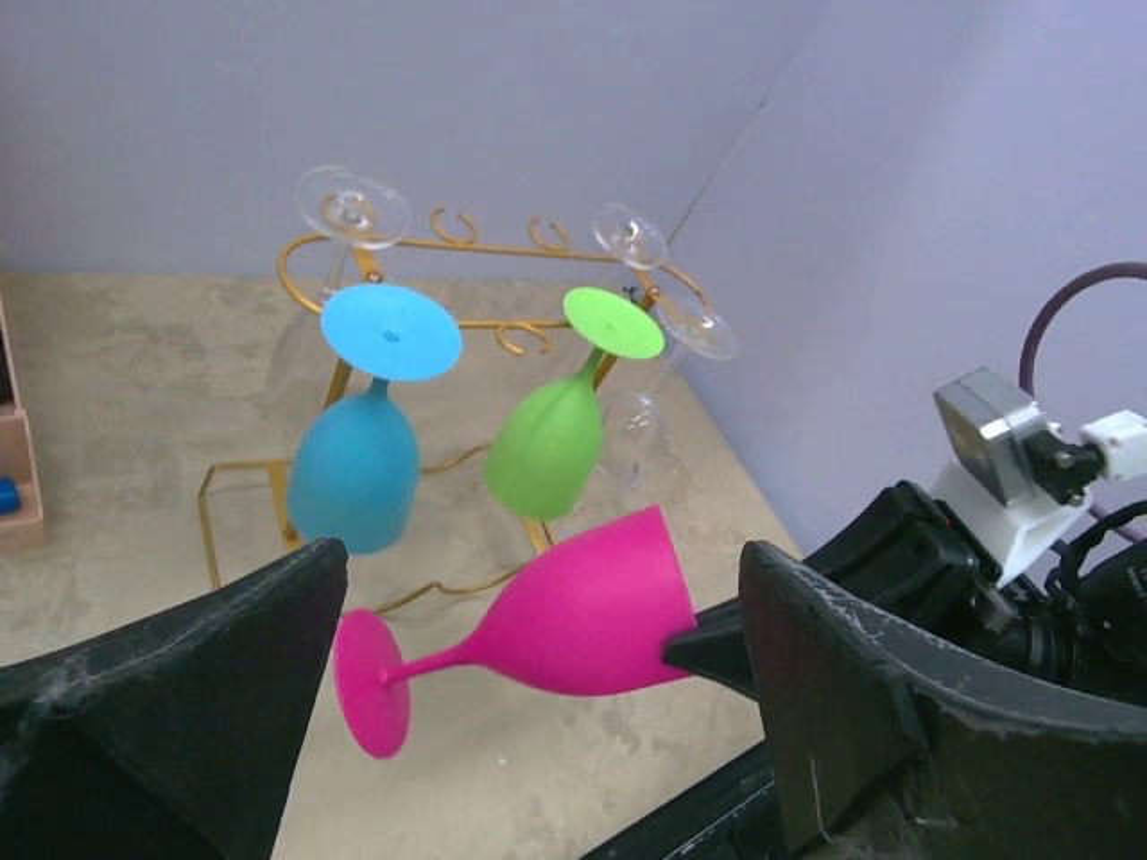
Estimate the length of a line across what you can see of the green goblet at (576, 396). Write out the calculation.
Actual size ≈ 18.2 cm
Endpoints: (518, 514), (625, 300)
Size in the image = √((625 − 518)² + (514 − 300)²) = 239 px
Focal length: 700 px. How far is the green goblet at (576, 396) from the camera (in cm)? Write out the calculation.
Depth = focal length × actual size ÷ size in the image = 700 × 18.2 ÷ 239 = 53.3 cm
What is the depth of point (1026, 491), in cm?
25.3
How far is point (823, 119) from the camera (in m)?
0.919
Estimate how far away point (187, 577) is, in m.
0.579
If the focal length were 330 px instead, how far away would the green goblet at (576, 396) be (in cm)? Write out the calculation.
Depth = focal length × actual size ÷ size in the image = 330 × 18.2 ÷ 239 = 25.1 cm
